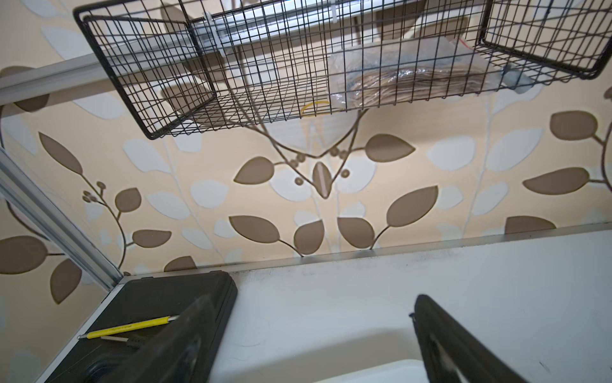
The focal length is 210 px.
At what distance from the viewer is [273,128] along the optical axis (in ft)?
1.196

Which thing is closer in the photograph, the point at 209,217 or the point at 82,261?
the point at 209,217

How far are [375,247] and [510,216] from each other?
0.889 feet

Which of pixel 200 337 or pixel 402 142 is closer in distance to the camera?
pixel 200 337

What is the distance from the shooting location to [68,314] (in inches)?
20.15

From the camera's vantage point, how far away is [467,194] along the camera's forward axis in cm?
41.2

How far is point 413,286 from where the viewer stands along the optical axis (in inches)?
15.29

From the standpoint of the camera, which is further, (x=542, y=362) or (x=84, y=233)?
(x=84, y=233)

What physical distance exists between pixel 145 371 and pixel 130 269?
2.244ft

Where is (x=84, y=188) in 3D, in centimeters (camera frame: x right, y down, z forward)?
(-47.5, 0.2, 44.7)

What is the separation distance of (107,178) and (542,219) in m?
0.881

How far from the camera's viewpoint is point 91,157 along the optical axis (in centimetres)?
40.9

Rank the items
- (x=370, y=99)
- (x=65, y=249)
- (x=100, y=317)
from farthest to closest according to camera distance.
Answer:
1. (x=65, y=249)
2. (x=100, y=317)
3. (x=370, y=99)

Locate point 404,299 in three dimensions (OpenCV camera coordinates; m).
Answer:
(0.162, 0.182, 0.373)

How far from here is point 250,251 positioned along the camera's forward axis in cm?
51.4

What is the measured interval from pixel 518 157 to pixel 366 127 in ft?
0.895

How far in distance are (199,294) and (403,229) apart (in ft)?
1.375

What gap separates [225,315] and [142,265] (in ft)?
1.096

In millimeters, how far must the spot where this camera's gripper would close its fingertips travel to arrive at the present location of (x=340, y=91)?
146

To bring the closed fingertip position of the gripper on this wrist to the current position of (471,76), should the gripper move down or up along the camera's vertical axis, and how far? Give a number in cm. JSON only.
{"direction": "up", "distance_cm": 12.7}

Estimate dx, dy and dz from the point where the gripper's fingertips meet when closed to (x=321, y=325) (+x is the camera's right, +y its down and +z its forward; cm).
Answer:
(1.7, 16.9, 27.1)

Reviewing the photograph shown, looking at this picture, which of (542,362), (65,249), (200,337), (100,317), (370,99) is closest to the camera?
(200,337)

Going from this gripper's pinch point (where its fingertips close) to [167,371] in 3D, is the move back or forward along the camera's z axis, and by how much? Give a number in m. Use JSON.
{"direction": "back", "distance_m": 0.023}

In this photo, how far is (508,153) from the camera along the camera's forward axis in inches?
14.54

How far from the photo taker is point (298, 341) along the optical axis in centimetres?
35.4

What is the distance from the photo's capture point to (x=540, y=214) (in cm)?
42.6

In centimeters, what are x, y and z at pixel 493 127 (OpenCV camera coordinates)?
(29.8, -9.2, 34.8)
